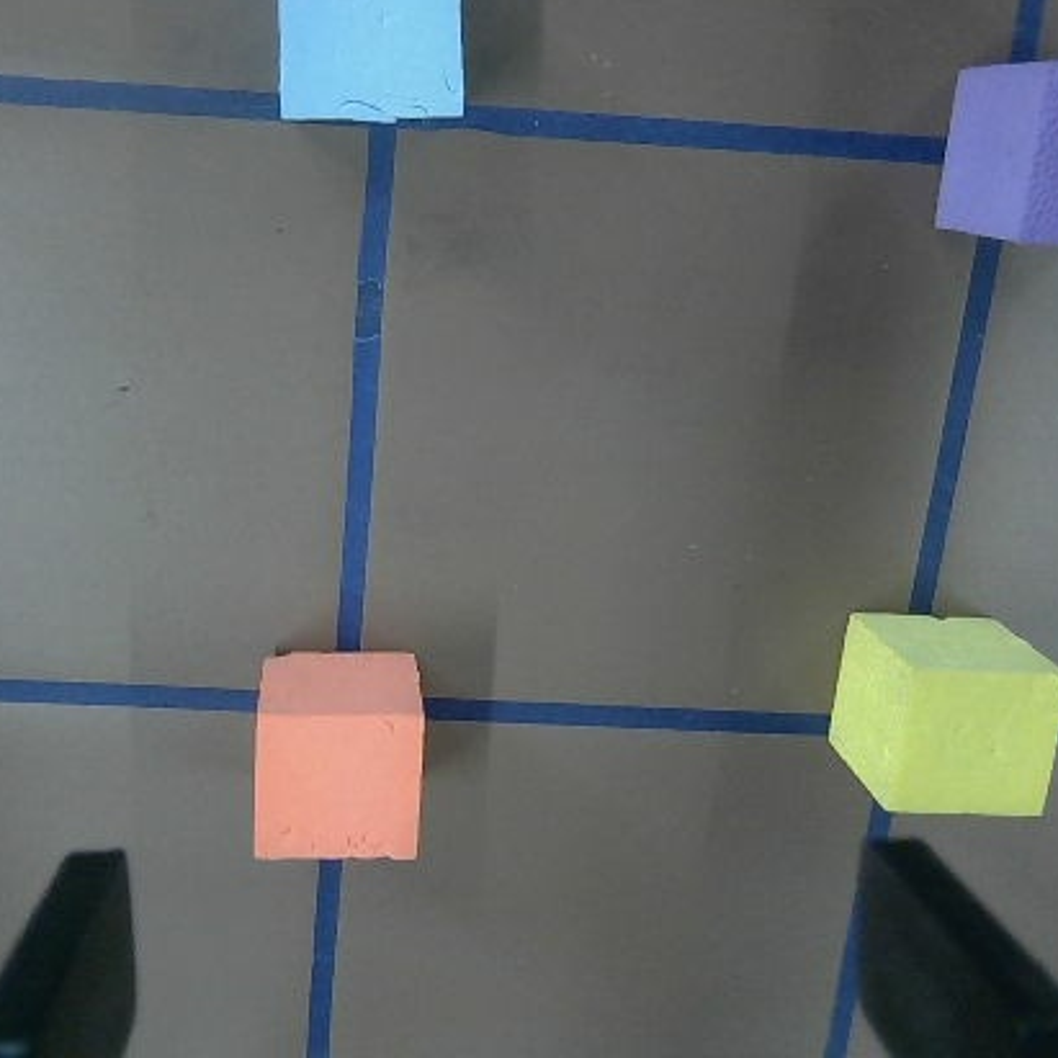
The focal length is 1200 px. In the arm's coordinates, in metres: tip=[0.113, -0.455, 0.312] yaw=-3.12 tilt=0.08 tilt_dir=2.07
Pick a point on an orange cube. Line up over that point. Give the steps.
Orange cube: pixel (338, 716)
Where the gripper would land: (400, 442)
Gap right in the image ≈ -0.027 m
Gap up in the image ≈ -0.090 m
Image right, in the arm's axes = (cos(yaw), sin(yaw)) = (cos(-3.12), sin(-3.12)) = (-1.000, -0.022)
Image up, in the arm's axes = (-sin(yaw), cos(yaw)) = (0.022, -1.000)
Move = gap right · image right + gap up · image up = -0.027 · (-1.000, -0.022) + (-0.090) · (0.022, -1.000) = (0.025, 0.091) m
Target = tip + move = (0.113, -0.455) + (0.025, 0.091) = (0.138, -0.364) m
Distance to move = √(0.025² + 0.091²) = 0.094 m
Already lined up (within 0.02 m)? 0.094 ≥ 0.02, so no
